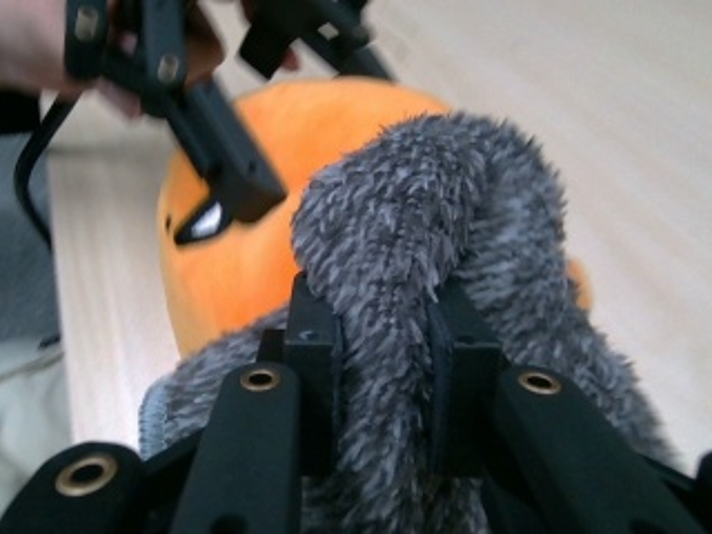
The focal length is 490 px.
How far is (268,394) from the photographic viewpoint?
0.211 ft

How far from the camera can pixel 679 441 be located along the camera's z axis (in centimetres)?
18.6

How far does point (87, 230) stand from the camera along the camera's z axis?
259 millimetres

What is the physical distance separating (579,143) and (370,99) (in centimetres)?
19.6

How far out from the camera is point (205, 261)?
120 mm

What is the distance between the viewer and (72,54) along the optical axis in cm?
12.7

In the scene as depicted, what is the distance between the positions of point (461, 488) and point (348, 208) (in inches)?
2.05

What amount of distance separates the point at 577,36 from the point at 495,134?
13.14 inches

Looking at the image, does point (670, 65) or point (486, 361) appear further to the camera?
point (670, 65)

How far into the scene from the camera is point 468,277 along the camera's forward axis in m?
0.093

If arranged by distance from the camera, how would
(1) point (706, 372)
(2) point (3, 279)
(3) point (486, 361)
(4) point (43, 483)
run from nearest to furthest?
(4) point (43, 483), (3) point (486, 361), (1) point (706, 372), (2) point (3, 279)

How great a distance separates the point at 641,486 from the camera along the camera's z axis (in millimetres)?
52

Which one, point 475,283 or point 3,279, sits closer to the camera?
point 475,283

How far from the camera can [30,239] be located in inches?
46.78

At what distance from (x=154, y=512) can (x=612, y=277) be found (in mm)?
227

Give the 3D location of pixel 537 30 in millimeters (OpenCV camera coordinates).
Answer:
(139, -183, 381)

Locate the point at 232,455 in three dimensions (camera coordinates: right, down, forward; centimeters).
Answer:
(-1.4, 2.1, 5.3)

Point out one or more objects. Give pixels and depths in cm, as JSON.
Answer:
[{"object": "orange ball", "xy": [239, 268], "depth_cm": 11.5}]
